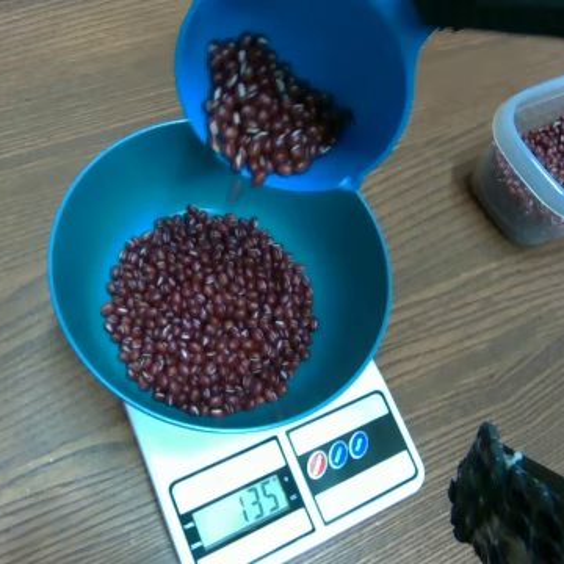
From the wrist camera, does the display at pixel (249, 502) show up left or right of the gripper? right
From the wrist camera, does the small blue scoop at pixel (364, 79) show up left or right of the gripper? right
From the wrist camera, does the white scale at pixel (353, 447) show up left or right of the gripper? right
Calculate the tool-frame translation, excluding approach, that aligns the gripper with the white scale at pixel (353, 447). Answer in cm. 7.5 cm right, then 14.7 cm down
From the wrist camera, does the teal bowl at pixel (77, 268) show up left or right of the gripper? left
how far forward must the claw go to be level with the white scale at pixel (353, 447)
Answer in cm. 15.6 cm
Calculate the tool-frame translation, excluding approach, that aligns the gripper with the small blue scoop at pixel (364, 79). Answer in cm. 5.0 cm right, then 5.8 cm up
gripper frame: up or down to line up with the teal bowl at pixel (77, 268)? down
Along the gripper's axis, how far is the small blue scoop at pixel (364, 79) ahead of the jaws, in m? 0.125 m
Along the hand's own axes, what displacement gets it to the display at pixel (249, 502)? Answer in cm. 1.3 cm right, then 15.9 cm down, then 12.7 cm forward
